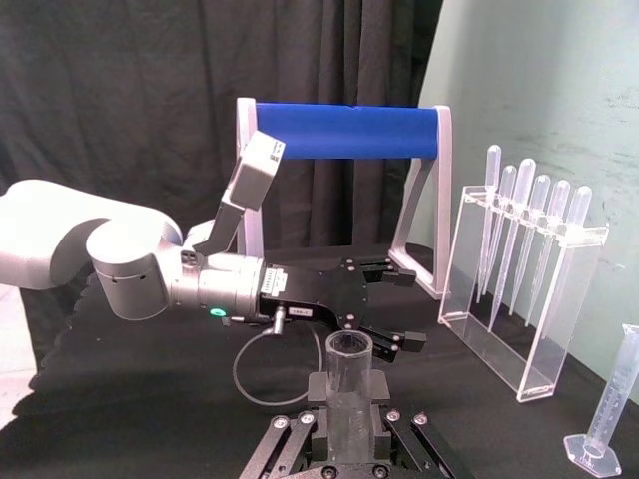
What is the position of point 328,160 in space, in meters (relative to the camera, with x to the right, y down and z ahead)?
(0.014, -0.219, 1.005)

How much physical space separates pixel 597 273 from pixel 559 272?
486 mm

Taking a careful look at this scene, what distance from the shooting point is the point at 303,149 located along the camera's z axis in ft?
1.679

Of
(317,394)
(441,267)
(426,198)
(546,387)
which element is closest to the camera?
(317,394)

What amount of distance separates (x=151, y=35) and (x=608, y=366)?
4.458 feet

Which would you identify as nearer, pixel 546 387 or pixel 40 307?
pixel 546 387

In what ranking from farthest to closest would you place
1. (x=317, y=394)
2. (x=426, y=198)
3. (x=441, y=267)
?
(x=426, y=198) → (x=441, y=267) → (x=317, y=394)

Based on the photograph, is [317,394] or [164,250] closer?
[317,394]

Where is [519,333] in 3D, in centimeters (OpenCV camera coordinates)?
(26.1, 11.7, 51.9)

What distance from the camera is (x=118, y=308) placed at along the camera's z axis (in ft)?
1.170

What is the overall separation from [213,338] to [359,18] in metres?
0.763

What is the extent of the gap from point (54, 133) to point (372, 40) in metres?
1.050

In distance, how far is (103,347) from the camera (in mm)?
467

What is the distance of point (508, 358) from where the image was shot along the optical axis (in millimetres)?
466

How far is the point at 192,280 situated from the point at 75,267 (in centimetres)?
14.8

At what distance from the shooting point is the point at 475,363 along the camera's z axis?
0.462m

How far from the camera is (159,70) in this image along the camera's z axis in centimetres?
113.5

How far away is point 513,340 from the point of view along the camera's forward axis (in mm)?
505

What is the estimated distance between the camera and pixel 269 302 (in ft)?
1.149

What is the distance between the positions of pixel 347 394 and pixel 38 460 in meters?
0.330

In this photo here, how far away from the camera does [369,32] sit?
798mm

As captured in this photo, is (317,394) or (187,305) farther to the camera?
(187,305)

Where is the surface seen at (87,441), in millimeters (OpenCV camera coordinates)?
(-209, 173, 344)
